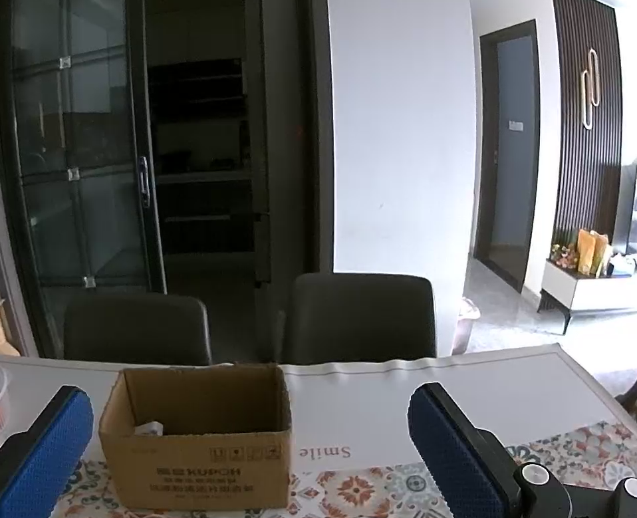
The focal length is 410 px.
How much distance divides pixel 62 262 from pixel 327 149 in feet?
4.33

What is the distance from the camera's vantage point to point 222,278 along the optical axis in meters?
3.15

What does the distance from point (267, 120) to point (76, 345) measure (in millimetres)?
1221

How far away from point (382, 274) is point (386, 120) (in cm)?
74.8

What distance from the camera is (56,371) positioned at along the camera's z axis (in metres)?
0.74

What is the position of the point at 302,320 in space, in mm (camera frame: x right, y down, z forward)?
(-38, 152, 1015)

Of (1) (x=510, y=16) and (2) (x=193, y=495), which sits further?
(1) (x=510, y=16)

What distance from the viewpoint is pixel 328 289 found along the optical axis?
3.372ft

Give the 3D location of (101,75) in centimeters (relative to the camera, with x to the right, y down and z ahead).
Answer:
(-87.4, -78.9, 141.9)

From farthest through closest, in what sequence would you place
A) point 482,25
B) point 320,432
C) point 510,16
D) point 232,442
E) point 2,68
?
point 482,25 > point 510,16 > point 2,68 > point 320,432 > point 232,442

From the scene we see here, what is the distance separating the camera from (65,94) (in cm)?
142.0

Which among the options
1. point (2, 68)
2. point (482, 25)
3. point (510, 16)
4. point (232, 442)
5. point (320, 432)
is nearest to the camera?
point (232, 442)

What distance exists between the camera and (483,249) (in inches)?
154.67

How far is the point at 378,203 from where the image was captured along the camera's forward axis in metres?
1.62

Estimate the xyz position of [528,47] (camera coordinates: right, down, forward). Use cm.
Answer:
(181.6, -173.1, 276.4)

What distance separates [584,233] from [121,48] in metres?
2.84

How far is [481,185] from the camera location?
375.5cm

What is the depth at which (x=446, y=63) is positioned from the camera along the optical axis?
1.46 m

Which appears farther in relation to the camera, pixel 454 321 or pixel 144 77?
pixel 454 321

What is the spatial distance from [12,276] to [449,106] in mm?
2119

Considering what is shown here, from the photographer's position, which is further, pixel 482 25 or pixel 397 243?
pixel 482 25

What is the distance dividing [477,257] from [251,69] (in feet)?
10.13

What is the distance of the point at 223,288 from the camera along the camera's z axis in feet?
9.79
